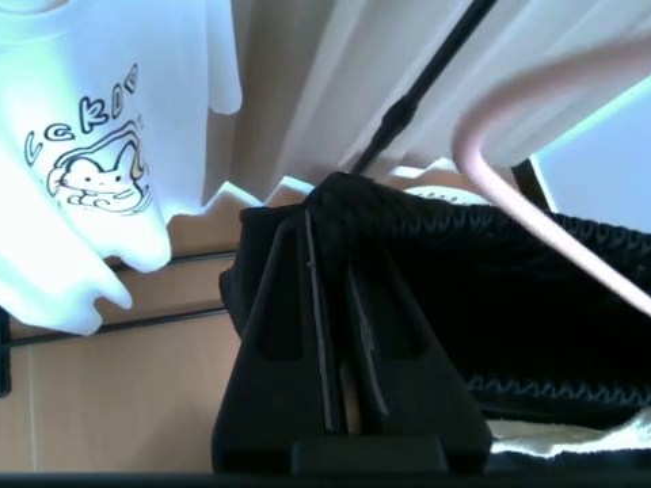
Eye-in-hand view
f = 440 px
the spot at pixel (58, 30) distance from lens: 33 cm
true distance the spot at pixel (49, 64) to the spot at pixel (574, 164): 141 cm
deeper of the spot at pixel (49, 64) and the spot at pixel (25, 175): the spot at pixel (25, 175)
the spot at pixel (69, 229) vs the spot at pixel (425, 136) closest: the spot at pixel (69, 229)
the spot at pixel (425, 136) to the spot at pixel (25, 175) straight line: 103 cm
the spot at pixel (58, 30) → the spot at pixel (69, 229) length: 26 cm
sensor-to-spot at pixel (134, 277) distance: 120 cm
